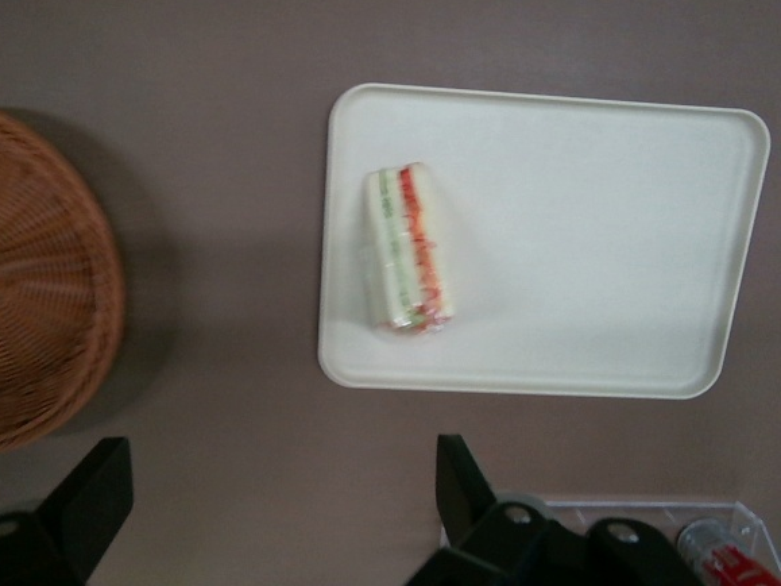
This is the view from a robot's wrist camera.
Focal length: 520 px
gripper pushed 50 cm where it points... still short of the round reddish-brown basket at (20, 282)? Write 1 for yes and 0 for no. 0
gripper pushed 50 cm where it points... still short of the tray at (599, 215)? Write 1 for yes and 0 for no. 0
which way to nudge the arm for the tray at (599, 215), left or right right
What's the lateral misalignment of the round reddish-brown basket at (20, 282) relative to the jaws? 272 mm to the left
